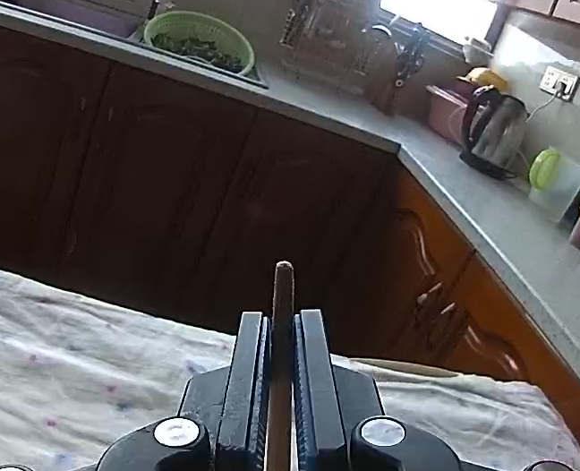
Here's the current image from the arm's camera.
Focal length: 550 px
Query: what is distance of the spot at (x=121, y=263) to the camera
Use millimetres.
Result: I'd say 1346 mm.
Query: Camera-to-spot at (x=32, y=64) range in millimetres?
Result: Somewhere near 1083 mm.
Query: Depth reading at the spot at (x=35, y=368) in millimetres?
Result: 361 mm.
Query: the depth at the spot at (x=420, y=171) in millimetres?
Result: Somewhere near 1176 mm.
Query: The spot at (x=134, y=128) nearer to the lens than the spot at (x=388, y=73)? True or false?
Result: true
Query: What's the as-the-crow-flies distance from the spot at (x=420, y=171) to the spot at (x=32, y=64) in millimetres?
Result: Estimated: 887 mm.
